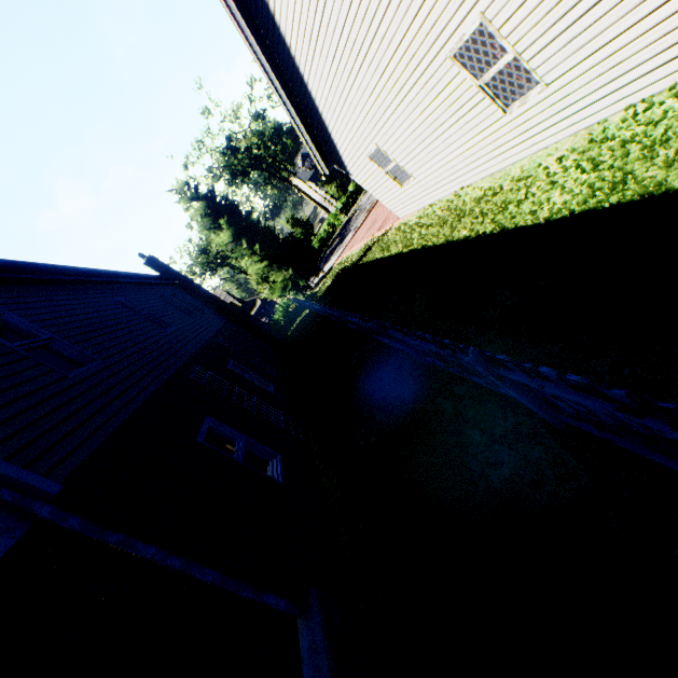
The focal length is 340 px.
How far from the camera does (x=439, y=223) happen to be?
30.0ft

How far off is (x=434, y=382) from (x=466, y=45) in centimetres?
600

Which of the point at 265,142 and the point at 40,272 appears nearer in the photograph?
the point at 40,272

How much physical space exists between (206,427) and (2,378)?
2710 mm

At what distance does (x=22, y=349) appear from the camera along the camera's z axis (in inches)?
188

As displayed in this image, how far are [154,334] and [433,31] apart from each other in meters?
8.61

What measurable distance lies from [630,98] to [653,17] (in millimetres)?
1100

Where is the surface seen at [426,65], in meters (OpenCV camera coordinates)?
(1.68, -5.26, 6.65)

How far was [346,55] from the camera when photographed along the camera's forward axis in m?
7.65

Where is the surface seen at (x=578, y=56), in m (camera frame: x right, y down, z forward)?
(3.45, -4.07, 4.99)

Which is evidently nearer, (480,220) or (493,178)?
(480,220)

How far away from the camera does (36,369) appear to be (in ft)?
14.7

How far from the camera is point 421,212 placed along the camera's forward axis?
1161cm

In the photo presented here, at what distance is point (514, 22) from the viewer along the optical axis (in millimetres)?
5083

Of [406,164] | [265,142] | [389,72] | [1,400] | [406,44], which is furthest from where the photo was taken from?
[265,142]

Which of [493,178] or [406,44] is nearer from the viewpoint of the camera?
[406,44]

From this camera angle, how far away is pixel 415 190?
11075 millimetres

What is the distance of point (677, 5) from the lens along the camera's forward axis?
3955 millimetres

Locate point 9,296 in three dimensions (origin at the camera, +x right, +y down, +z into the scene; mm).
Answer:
(-5600, -718, 5846)

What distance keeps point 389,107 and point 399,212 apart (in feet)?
17.0

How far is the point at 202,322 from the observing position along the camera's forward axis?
1366 cm

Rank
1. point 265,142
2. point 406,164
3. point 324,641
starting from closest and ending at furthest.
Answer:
point 324,641, point 406,164, point 265,142

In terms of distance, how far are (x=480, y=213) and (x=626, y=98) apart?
8.81 feet
